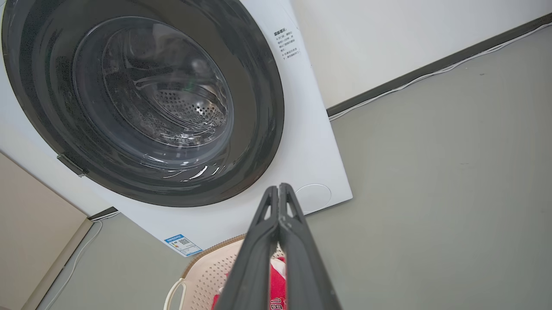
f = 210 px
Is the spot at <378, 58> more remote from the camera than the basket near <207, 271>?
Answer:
yep
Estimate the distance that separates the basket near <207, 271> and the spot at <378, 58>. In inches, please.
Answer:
36.7 inches or so.
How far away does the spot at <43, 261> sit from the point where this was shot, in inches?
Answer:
39.5 inches, roughly.
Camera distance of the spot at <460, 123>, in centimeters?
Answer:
Close to 64.1 centimeters.
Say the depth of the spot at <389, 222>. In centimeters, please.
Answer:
About 51.2 centimeters from the camera.
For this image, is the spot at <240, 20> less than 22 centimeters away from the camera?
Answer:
nope
